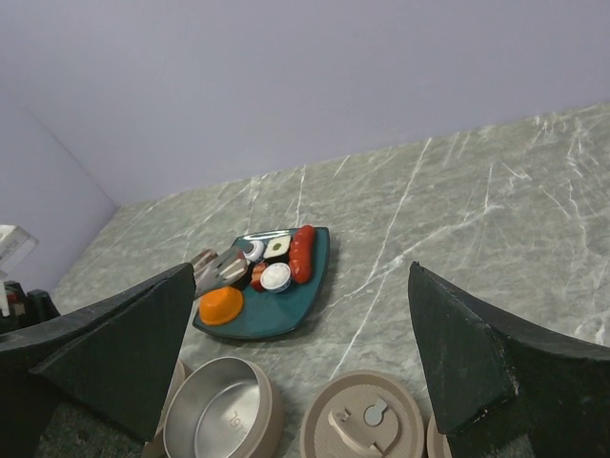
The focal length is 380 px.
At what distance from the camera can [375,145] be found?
0.686 metres

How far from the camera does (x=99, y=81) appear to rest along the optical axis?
73.2cm

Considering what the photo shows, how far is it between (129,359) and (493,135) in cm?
61.5

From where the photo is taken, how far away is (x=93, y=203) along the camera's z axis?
3.074 feet

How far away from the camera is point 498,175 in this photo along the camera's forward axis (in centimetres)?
52.0

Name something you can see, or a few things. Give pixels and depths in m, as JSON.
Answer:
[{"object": "ball", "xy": [221, 305], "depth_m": 0.497}]

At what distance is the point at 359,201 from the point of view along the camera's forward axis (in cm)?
59.7

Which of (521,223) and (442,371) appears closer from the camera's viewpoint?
(442,371)

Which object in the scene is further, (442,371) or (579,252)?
(579,252)

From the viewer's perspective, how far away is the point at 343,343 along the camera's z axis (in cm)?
42.5

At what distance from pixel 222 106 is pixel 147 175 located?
0.988ft

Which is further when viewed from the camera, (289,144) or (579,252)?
(289,144)

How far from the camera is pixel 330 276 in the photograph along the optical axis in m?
0.507

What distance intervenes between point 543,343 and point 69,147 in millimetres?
1043

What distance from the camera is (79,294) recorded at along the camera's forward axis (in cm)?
73.2

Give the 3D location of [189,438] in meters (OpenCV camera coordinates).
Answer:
(-0.130, 0.222, 0.391)

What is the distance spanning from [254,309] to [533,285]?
33.2 cm

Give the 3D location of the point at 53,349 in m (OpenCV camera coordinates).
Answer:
(-0.050, 0.024, 0.071)
